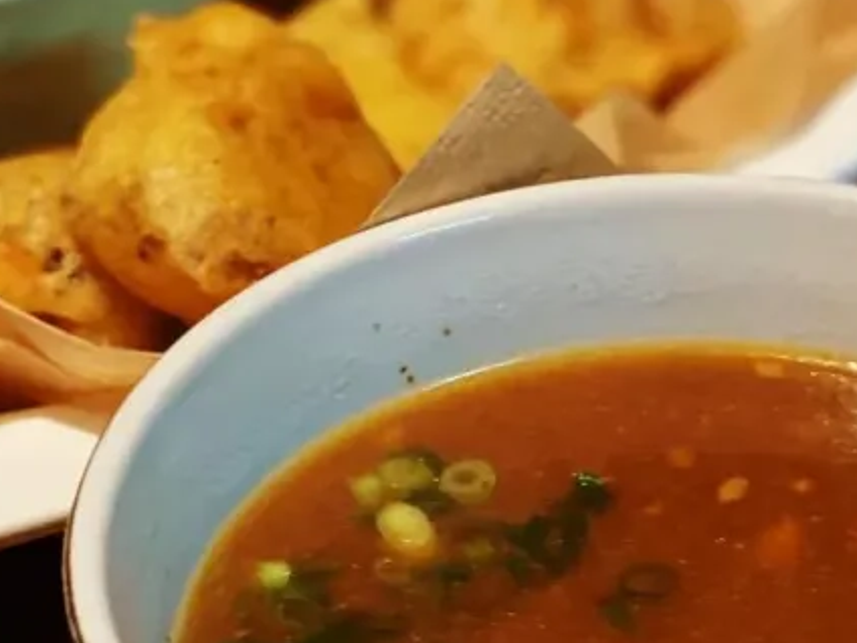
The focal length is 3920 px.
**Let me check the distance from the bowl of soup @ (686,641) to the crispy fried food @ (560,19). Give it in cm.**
approx. 12.6 centimeters

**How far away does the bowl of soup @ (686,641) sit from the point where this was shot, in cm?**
approx. 41.0 centimeters

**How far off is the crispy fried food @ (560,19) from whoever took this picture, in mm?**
approx. 514 millimeters

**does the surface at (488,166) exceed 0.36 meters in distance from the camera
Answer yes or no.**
yes

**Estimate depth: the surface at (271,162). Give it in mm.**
approx. 463 millimeters

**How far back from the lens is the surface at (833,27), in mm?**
approx. 508 millimeters

